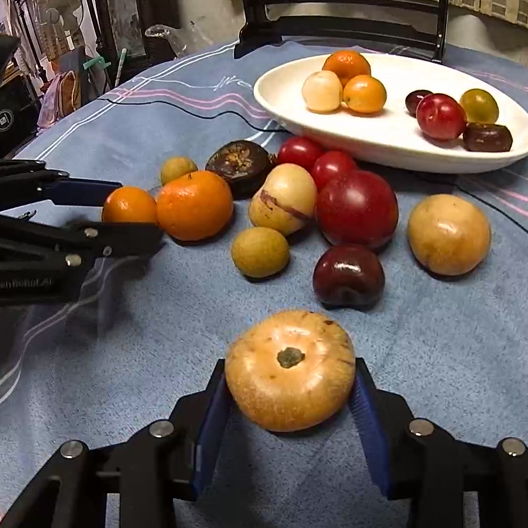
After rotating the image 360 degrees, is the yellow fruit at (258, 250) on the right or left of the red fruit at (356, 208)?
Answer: left
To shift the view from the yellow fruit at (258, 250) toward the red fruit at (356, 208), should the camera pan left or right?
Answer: right
